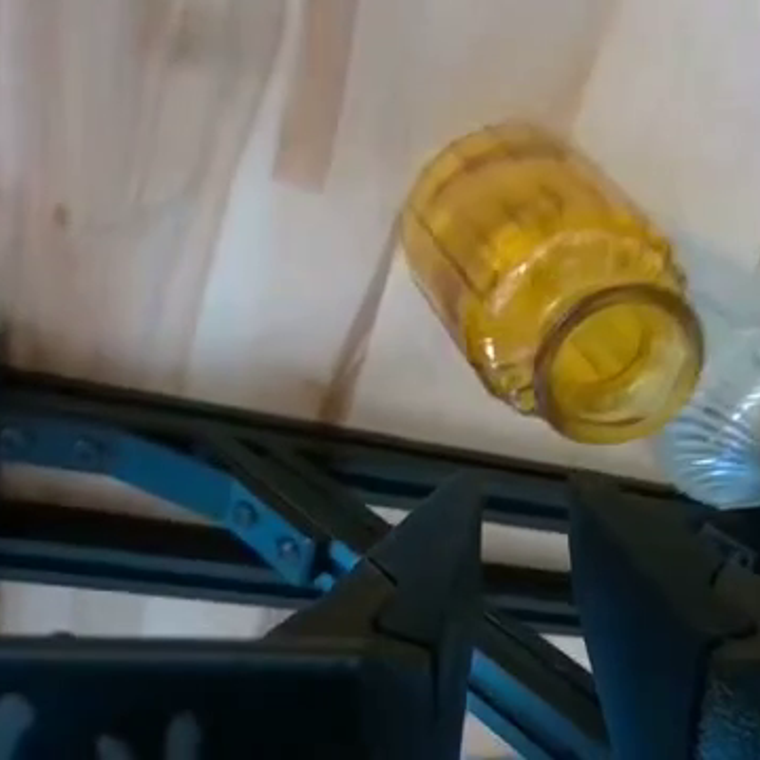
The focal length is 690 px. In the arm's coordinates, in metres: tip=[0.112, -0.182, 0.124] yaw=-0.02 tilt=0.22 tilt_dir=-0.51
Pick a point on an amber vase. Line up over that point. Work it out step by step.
Amber vase: pixel (547, 311)
Where the gripper would land: (432, 290)
Gap right in the image ≈ 0.014 m
Gap up in the image ≈ 0.017 m (as if seen from straight overhead; perspective puts the point's pixel below the landing spot)
Image right, in the arm's axes = (cos(yaw), sin(yaw)) = (cos(-0.02), sin(-0.02)) = (1.000, -0.020)
Image up, in the arm's axes = (-sin(yaw), cos(yaw)) = (0.020, 1.000)
Move = gap right × image right + gap up × image up = 0.014 × (1.000, -0.020) + 0.017 × (0.020, 1.000) = (0.014, 0.017) m
Goal = tip + move = (0.112, -0.182) + (0.014, 0.017) = (0.126, -0.165) m
Length of the move = √(0.014² + 0.017²) = 0.022 m
Lined up before the move (within 0.02 m)? 0.022 ≥ 0.02, so no
